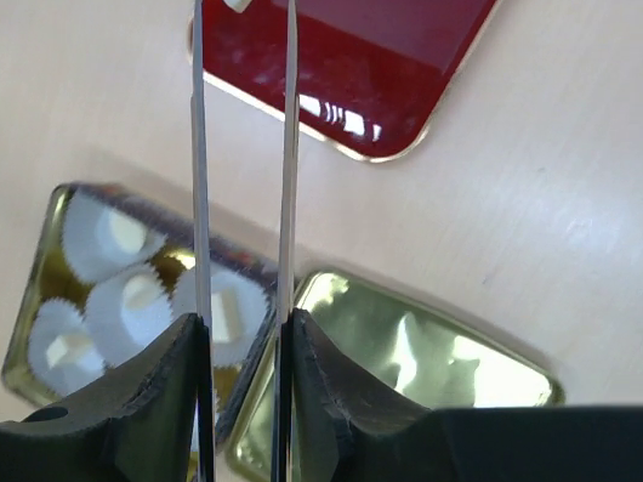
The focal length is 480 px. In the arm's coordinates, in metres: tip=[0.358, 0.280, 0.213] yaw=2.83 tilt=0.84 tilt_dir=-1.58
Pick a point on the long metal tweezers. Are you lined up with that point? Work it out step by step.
Long metal tweezers: pixel (205, 420)
Where the gripper would land if it went straight down: (342, 266)
Offset right in the image ≈ -0.003 m
Offset up in the image ≈ -0.022 m
Image right, in the arm's axes = (cos(yaw), sin(yaw)) = (cos(2.83), sin(2.83)) = (-0.952, 0.307)
Image up, in the arm's axes = (-sin(yaw), cos(yaw)) = (-0.307, -0.952)
Move = offset right × image right + offset up × image up = -0.003 × (-0.952, 0.307) + (-0.022) × (-0.307, -0.952) = (0.010, 0.020) m
Goal = tip + move = (0.358, 0.280) + (0.010, 0.020) = (0.368, 0.300) m
Distance to move = √(0.010² + 0.020²) = 0.022 m
Lined up (within 0.02 m)? 0.022 ≥ 0.02, so no
